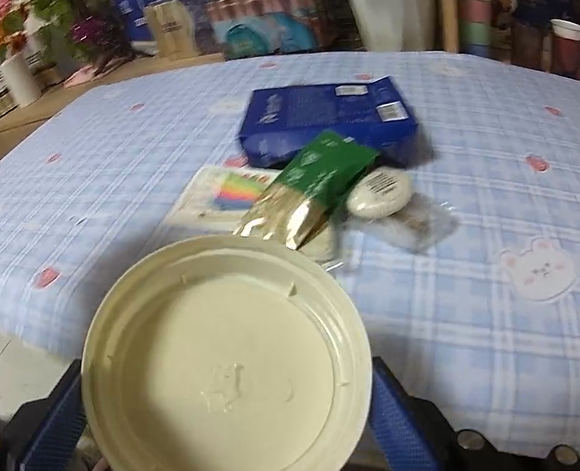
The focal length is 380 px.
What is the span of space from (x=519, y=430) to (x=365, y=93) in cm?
31.7

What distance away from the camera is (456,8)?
51.9 cm

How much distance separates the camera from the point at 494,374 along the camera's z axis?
6.79 inches

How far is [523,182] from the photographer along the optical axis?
28.4cm

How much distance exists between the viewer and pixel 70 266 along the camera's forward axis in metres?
0.28

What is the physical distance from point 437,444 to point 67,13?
129.4 centimetres

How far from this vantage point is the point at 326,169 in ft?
0.86

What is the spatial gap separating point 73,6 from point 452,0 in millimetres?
1047

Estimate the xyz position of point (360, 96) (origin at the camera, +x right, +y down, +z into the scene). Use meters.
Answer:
(0.073, -0.137, 0.353)

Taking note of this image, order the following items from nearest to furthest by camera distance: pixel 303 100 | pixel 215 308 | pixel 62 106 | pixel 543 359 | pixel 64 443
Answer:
1. pixel 64 443
2. pixel 215 308
3. pixel 543 359
4. pixel 303 100
5. pixel 62 106

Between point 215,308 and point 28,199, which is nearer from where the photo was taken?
point 215,308

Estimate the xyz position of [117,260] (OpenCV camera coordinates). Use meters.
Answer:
(-0.137, 0.019, 0.279)

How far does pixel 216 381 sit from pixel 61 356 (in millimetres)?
209

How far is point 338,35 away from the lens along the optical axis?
2.413 feet

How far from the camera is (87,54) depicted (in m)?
0.98

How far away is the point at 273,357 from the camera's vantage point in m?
0.11

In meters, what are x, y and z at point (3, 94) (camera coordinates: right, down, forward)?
(-1.036, -0.567, 1.037)

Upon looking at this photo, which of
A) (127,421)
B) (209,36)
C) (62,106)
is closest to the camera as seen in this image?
(127,421)

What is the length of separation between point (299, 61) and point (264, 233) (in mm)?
439

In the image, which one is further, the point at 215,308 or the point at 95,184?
the point at 95,184

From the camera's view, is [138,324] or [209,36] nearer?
[138,324]

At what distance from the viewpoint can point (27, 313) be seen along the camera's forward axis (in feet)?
0.85

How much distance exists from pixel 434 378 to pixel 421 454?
0.388 feet
